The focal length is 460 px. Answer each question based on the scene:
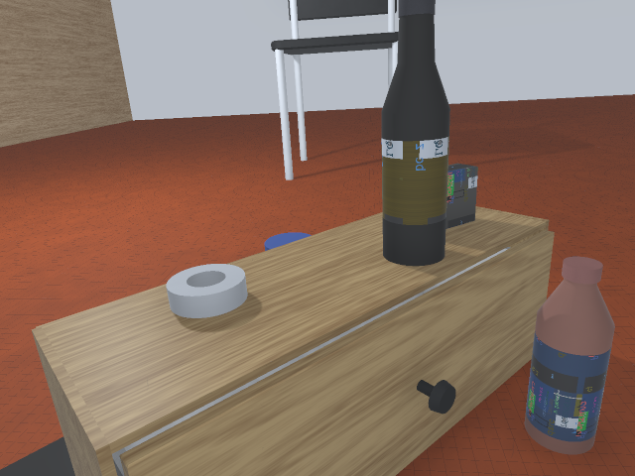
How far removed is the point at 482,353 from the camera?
467mm

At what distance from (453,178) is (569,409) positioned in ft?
0.82

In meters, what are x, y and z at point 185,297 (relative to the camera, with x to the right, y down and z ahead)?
(-0.102, 0.046, 0.353)

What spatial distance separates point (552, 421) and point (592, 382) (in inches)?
2.17

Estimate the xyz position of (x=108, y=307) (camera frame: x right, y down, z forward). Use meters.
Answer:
(-0.174, 0.058, 0.383)

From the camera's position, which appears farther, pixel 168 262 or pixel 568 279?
pixel 168 262

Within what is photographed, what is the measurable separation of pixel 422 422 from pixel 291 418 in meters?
0.17

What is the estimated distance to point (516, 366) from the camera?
531 millimetres

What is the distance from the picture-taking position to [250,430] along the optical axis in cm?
28.2

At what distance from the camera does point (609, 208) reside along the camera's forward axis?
3.668 ft

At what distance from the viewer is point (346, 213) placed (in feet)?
3.96

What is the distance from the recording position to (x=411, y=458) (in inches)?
16.49

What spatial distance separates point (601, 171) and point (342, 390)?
150.9 centimetres

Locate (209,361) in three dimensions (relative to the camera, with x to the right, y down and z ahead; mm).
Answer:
(-70, 81, 301)

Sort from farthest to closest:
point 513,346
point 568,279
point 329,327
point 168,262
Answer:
1. point 168,262
2. point 513,346
3. point 568,279
4. point 329,327

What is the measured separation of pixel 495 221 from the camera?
21.07 inches

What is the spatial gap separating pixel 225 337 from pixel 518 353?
1.183 ft

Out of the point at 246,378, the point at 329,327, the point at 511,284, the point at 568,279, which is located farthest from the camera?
the point at 511,284

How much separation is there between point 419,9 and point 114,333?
1.134ft

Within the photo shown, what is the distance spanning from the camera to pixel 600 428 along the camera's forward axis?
1.497 feet

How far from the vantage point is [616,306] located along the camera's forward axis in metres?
0.68

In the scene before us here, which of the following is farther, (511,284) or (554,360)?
(511,284)
